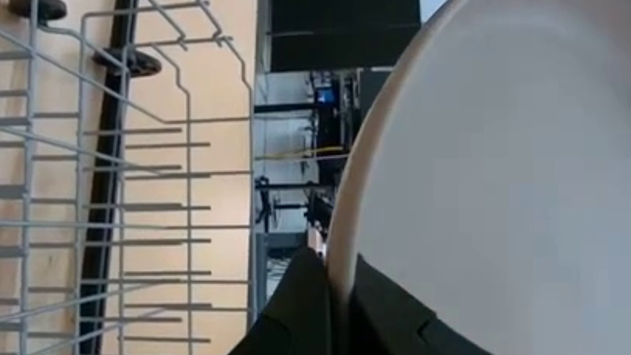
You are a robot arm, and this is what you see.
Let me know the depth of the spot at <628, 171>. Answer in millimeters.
Maybe 185 mm.
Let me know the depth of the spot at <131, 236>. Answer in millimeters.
Maybe 600 mm.
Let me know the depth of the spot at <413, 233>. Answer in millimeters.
Maybe 130 mm.
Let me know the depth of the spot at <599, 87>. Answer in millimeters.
Maybe 175 mm.
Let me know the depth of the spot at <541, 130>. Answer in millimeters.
Maybe 162 mm.
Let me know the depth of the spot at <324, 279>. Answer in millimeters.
Maybe 88 mm.
